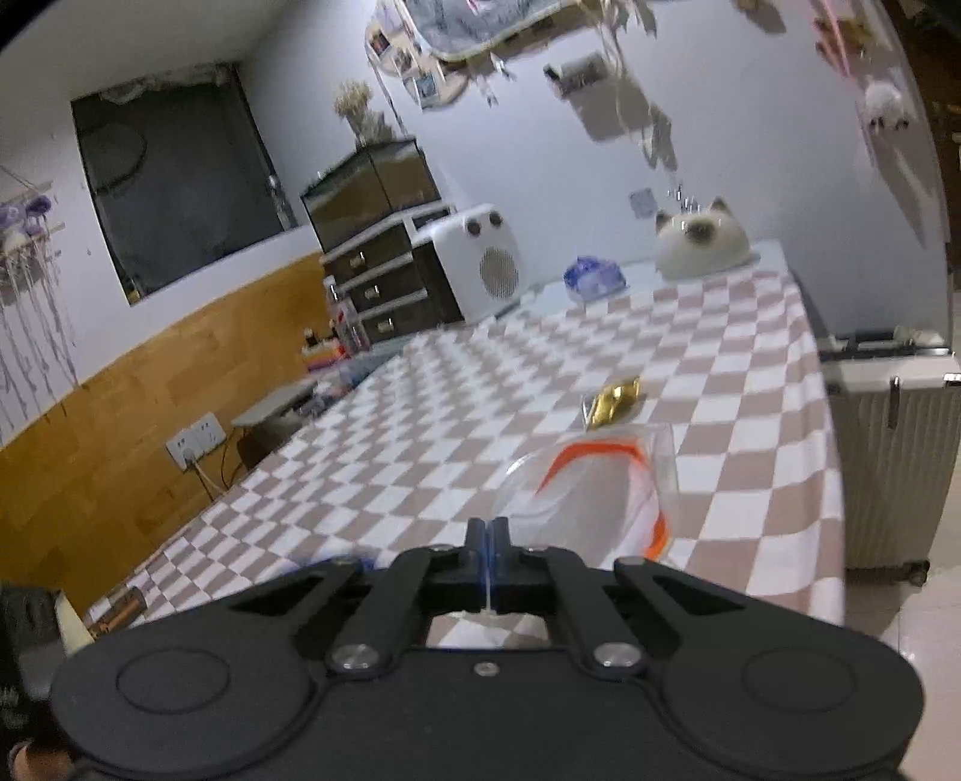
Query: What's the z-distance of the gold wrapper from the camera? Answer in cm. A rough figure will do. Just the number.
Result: 37
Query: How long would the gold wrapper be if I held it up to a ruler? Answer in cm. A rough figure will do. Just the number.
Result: 5
